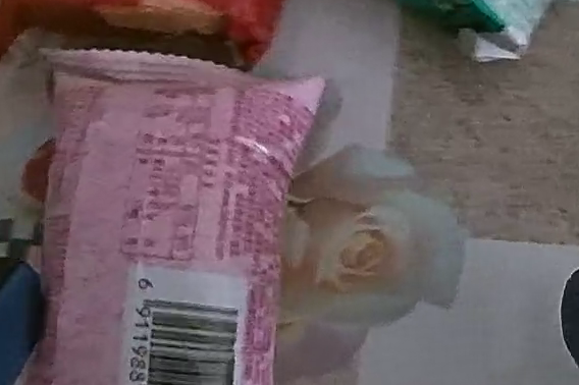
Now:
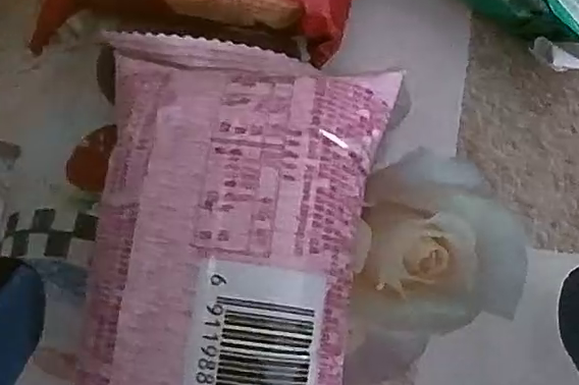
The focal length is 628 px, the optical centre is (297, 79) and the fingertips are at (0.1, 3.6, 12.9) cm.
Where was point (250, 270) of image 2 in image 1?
[174, 274]
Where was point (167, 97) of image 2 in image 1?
[97, 112]
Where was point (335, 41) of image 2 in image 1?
[264, 44]
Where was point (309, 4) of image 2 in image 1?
[234, 11]
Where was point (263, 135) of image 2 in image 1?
[184, 145]
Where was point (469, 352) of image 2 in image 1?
[410, 342]
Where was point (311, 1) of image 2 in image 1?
[236, 7]
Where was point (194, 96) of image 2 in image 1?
[121, 110]
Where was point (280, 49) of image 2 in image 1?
[209, 56]
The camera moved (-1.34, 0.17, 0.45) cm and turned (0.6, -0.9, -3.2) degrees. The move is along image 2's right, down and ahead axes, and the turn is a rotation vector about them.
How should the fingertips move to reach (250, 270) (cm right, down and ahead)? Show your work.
Match in image 1: (174, 274)
Lens distortion: small
Without the rotation = (174, 274) rotated by (-0.6, 0.9, 3.2) degrees = (173, 274)
Shift in x = 173 − 250 = -77 px
Pixels from centre = 173 − 297 = -124 px
Depth = (focal length × move right − pixels from centre × move ahead) / shift = (628 × (-1.34) − (-124) × 0.45) / (-77) = (-841.52 − (-55.8)) / (-77) = -785.72 / (-77) = 10.2 cm
Right of the camera = (x − centre x) × depth / focal length = (250 − 297) × 10.2 / 628 = -0.8 cm
Down from the camera = (y − centre y) × depth / focal length = (270 − 79) × 10.2 / 628 = 3.1 cm
From the fingertips = (right, down, depth) − fingertips = (-0.8, 3.1, 10.2) − (0.1, 3.6, 12.9) = (-0.9, -0.5, -2.7) cm
Between the fingers? maybe
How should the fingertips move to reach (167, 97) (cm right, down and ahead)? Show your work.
Match in image 1: (97, 112)
Lens distortion: too large to triangulate
Depth ≈ 11.6 cm
Right of the camera = (x − centre x) × depth / focal length = (167 − 297) × 11.6 / 628 = -2.4 cm
Down from the camera = (y − centre y) × depth / focal length = (97 − 79) × 11.6 / 628 = 0.3 cm
From the fingertips = (right, down, depth) − fingertips = (-2.4, 0.3, 11.6) − (0.1, 3.6, 12.9) = (-2.5, -3.3, -1.3) cm
Between the fingers? no
